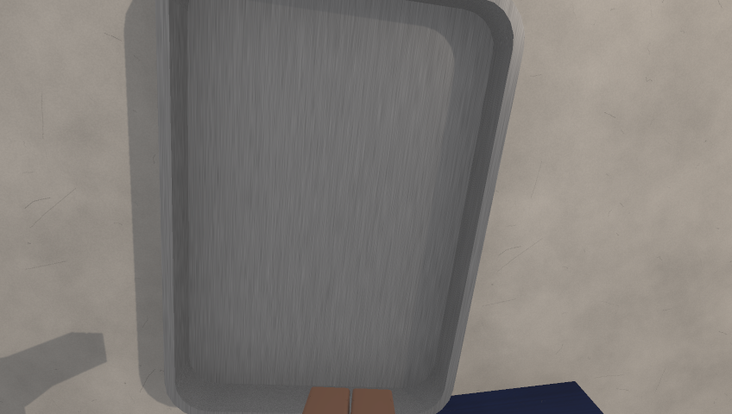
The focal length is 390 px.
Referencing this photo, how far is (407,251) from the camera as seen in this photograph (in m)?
0.231

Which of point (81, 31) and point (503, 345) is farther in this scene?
point (503, 345)

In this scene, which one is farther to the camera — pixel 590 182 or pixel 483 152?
pixel 590 182

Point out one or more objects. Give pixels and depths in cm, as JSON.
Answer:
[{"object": "tray", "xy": [325, 193], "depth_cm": 21.6}]

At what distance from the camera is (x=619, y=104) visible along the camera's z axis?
0.729ft

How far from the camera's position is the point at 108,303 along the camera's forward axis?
224 millimetres

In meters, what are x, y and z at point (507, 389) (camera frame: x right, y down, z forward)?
(0.099, 0.127, 0.269)

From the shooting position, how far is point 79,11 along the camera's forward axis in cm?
18.4

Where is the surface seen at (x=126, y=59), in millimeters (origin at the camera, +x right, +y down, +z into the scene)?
(-119, -73, 191)

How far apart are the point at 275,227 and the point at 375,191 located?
60mm

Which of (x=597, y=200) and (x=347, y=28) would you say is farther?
(x=597, y=200)

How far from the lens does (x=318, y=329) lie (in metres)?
0.239

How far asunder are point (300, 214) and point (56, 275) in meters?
0.141

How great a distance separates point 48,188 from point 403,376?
0.765ft

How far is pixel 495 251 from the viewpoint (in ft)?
0.787

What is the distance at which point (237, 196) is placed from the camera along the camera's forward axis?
0.694 feet

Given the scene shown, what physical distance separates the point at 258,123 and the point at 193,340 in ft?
0.447

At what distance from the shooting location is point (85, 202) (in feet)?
0.681
